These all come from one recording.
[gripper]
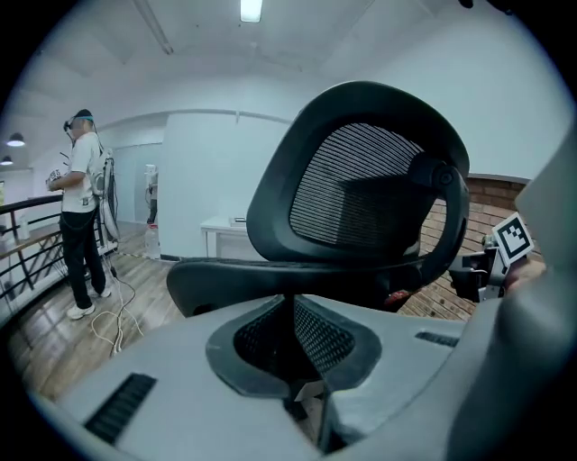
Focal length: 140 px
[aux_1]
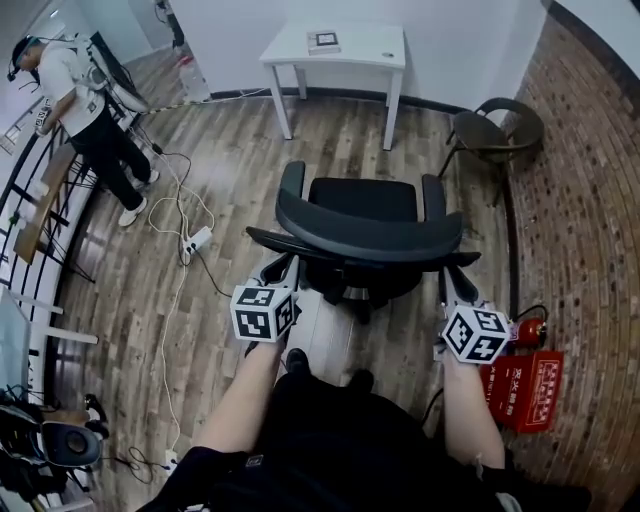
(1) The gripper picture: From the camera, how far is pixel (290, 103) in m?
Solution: 1.53
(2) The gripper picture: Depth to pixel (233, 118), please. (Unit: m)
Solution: 1.46
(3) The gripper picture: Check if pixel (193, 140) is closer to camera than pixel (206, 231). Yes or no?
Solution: No.
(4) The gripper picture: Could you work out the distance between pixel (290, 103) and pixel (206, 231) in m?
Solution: 2.02
